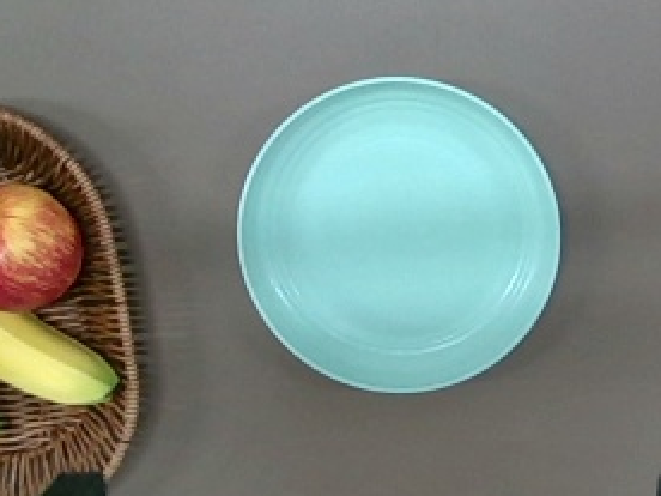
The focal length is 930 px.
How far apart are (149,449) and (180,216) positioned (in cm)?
16.0

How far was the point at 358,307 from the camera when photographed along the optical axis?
23.76 inches

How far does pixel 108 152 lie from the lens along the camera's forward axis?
0.608m

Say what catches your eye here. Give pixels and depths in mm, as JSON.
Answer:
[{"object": "red-yellow apple", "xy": [8, 248], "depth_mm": 552}, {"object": "plate", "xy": [396, 233], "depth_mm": 591}]

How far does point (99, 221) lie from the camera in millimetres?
586

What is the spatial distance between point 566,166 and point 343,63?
154 millimetres

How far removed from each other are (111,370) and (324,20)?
256mm

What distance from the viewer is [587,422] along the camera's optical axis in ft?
1.994

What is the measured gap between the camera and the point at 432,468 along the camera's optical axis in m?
0.630

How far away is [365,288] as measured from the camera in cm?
60.1

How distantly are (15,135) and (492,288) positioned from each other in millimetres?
307

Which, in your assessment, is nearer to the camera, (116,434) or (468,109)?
(468,109)

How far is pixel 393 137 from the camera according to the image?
1.885ft

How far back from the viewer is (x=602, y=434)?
23.95 inches

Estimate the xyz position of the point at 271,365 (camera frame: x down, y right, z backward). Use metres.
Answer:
(0.075, -0.037, -0.628)

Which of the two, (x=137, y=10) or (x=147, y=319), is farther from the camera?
(x=147, y=319)

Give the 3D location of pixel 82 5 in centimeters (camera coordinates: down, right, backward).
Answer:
(-15.2, -15.4, -58.7)
